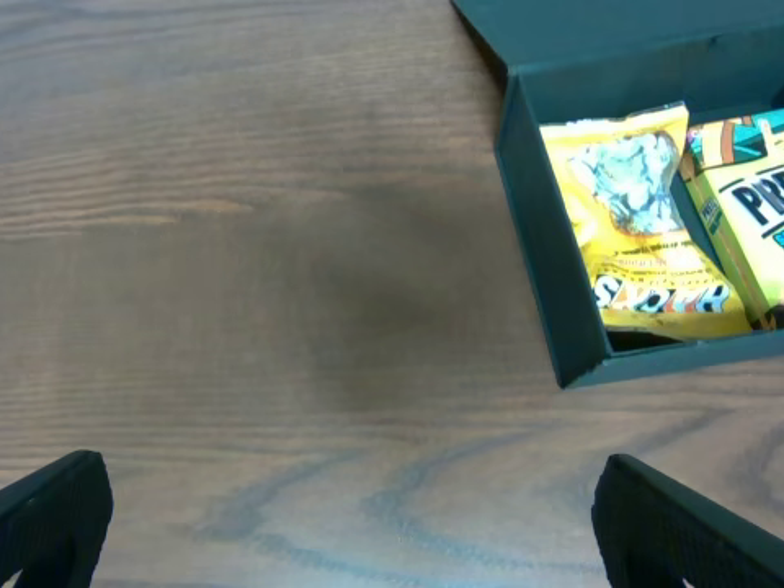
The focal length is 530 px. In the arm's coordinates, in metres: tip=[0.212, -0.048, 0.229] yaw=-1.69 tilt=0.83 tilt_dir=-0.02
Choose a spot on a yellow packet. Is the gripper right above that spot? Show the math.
Yellow packet: at (663, 293)
Going straight down, the gripper lands at: (388, 494)
Gap right in the picture ≈ 0.163 m
Gap up in the picture ≈ 0.109 m
Picture right, in the arm's axes = (cos(yaw), sin(yaw)) = (cos(-1.69), sin(-1.69)) = (-0.119, -0.993)
Picture up, in the arm's axes = (-sin(yaw), cos(yaw)) = (0.993, -0.119)
Move = gap right × picture right + gap up × picture up = 0.163 × (-0.119, -0.993) + 0.109 × (0.993, -0.119) = (0.089, -0.175) m
Goal = tip + move = (0.212, -0.048) + (0.089, -0.175) = (0.301, -0.223) m
Length of the move = √(0.089² + (-0.175)²) = 0.196 m
Lined up (within 0.02 m)? 0.196 ≥ 0.02, so no
